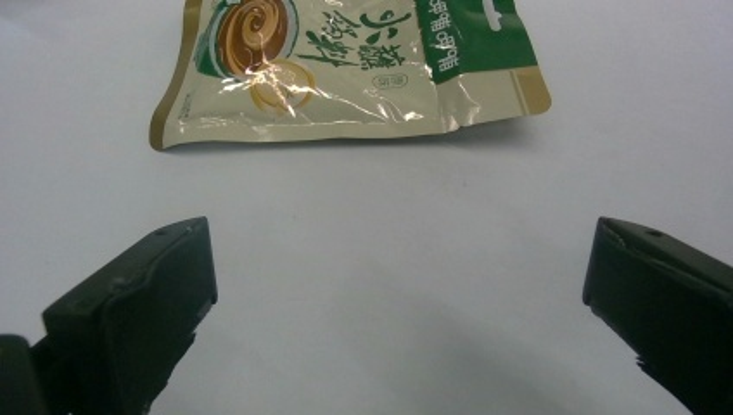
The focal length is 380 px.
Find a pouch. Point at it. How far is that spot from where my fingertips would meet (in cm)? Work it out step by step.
Where the fingertips would meet: pixel (395, 229), depth ≈ 11.2 cm
Pouch: pixel (346, 71), depth ≈ 18.2 cm
Ahead = object depth − fingertip depth = 18.2 − 11.2 = 7.0 cm
Right of the fingertips ≈ -1.8 cm
Down from the fingertips ≈ -7.2 cm
Distance = √(ahead² + right² + down²) = √(7.0² + (-1.8)² + (-7.2)²) = 10.2 cm
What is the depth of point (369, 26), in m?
0.200
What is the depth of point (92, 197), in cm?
16.1
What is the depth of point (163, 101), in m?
0.185
